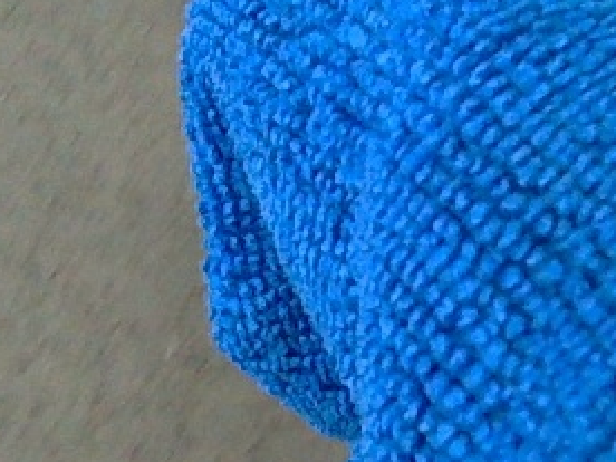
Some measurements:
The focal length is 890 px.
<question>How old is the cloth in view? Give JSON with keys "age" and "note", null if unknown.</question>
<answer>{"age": null, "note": "can't tell the cloth's age from a photo"}</answer>
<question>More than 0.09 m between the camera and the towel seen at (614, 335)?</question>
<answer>nope</answer>
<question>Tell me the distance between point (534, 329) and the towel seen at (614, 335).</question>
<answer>0.006 m</answer>
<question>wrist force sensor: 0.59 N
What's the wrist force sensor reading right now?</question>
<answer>0.59 N</answer>
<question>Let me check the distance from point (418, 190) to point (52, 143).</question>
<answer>0.341 m</answer>
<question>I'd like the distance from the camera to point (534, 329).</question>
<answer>0.062 m</answer>
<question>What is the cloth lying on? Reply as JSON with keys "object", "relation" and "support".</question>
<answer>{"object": "cloth", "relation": "on", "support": "plain flat surface"}</answer>
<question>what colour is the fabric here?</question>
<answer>The fabric is bright blue.</answer>
